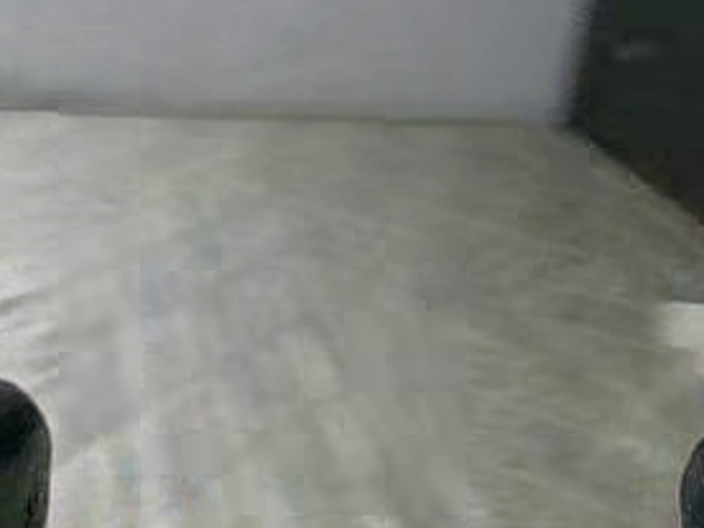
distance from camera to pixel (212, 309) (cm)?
92.6 cm
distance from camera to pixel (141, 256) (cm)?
100.6 cm
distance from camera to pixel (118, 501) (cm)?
67.2 cm
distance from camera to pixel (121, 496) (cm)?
67.5 cm
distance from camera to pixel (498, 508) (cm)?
71.8 cm
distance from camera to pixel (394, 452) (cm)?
76.3 cm
